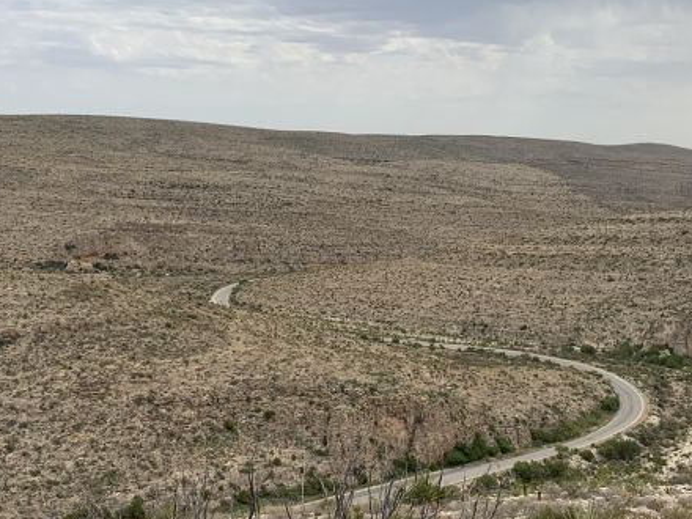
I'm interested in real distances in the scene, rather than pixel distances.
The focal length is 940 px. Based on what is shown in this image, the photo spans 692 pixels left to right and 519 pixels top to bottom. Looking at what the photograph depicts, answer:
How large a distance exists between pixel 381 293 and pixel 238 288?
32.2 feet

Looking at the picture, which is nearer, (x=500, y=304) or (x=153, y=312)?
(x=153, y=312)

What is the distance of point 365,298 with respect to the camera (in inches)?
2020

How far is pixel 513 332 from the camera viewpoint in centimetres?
4550

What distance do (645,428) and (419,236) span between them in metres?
46.6

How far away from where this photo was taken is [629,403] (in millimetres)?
33987

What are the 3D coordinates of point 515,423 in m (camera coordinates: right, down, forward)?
(5.53, 5.35, 30.40)

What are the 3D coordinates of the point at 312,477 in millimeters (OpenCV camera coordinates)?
(-875, 5857, 25489)

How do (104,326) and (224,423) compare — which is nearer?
(224,423)

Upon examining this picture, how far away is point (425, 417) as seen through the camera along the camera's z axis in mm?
29220

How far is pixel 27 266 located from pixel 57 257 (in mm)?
4435

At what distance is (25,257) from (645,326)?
38.8 m

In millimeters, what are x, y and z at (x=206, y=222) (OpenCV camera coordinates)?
(-11235, -3019, 77065)

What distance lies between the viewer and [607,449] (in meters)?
28.3

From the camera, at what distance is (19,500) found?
22.5 m

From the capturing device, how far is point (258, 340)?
34.5 meters

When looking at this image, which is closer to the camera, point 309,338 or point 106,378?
point 106,378

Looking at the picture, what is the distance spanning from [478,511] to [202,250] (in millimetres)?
54621

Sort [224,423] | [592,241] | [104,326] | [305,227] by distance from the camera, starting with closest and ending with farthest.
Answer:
[224,423], [104,326], [592,241], [305,227]

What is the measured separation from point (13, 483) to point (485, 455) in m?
13.4

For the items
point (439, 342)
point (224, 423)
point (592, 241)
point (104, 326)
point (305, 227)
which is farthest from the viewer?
point (305, 227)

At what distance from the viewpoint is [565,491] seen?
17.9m

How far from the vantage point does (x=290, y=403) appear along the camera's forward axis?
2938 cm
